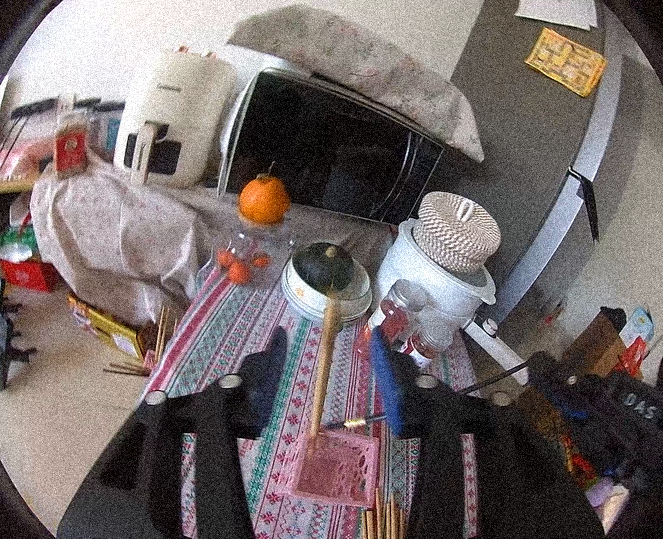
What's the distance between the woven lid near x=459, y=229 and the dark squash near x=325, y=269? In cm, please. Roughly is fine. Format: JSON {"result_cm": 23}
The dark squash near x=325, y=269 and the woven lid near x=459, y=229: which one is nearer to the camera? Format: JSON {"result": "woven lid"}
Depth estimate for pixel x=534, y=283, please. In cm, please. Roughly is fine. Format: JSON {"result_cm": 48}
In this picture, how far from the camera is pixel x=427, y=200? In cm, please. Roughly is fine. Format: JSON {"result_cm": 40}
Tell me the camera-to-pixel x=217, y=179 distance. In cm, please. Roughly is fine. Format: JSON {"result_cm": 52}
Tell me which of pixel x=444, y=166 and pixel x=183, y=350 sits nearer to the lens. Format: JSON {"result": "pixel x=183, y=350"}
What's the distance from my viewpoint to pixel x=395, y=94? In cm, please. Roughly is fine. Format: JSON {"result_cm": 39}
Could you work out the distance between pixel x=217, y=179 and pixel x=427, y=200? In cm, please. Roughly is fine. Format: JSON {"result_cm": 45}
